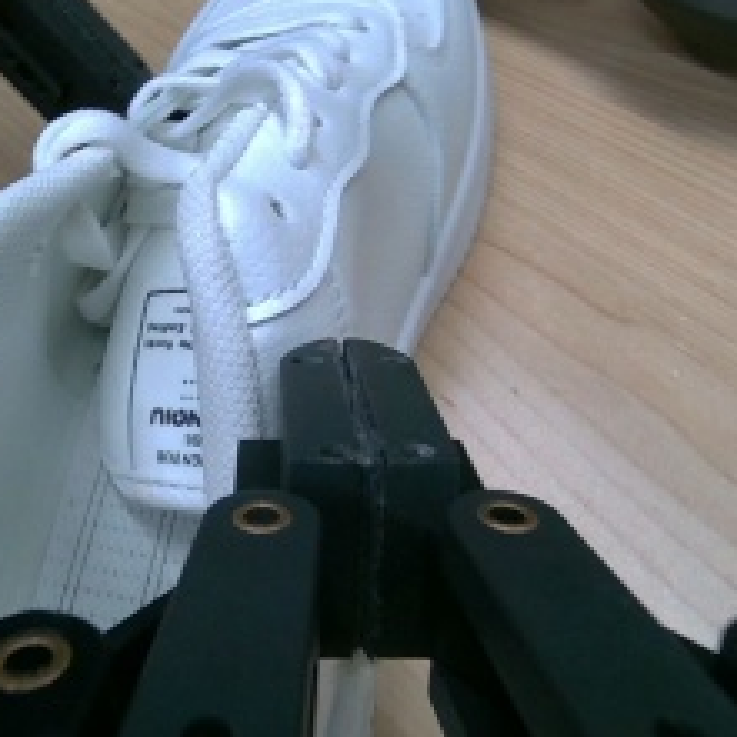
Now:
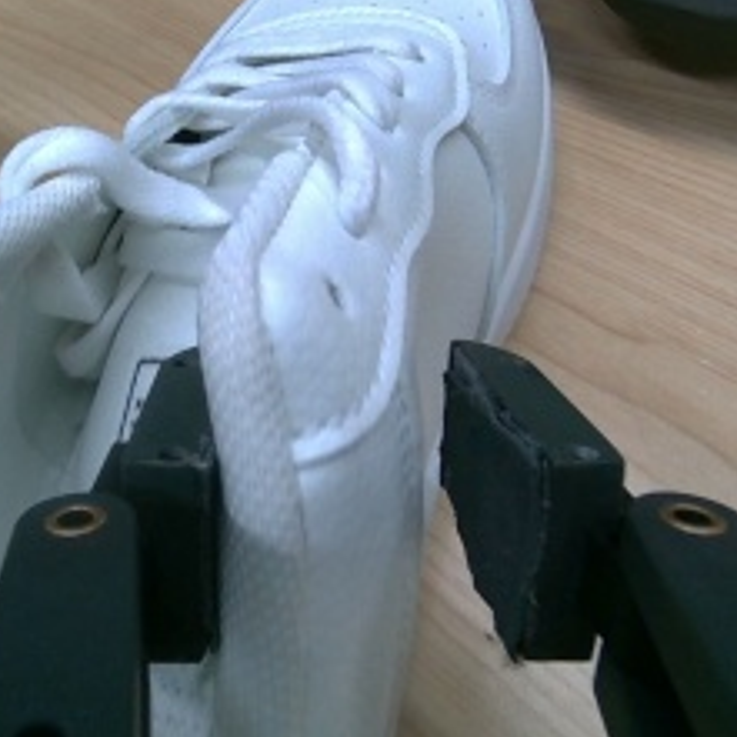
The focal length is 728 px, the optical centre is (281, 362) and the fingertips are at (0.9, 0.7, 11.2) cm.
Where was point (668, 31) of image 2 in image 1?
[696, 30]
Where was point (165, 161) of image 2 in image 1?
[162, 135]
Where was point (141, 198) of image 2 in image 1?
[145, 164]
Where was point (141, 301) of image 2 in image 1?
[144, 251]
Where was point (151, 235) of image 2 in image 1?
[151, 195]
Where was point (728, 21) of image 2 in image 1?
out of view
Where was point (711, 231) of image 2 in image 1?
[710, 225]
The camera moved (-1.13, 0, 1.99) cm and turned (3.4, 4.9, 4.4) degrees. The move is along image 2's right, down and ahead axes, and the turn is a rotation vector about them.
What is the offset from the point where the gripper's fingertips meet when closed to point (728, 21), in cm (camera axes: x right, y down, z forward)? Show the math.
In image 1: out of view, so can't triangulate
Depth ≈ 17.6 cm
Right of the camera ≈ 10.9 cm
Down from the camera ≈ -8.4 cm
Offset = (right, down, depth) − fingertips = (10.9, -8.4, 17.6) − (0.9, 0.7, 11.2) = (10.0, -9.1, 6.4) cm
If I closed now, would that point be between the fingertips? no
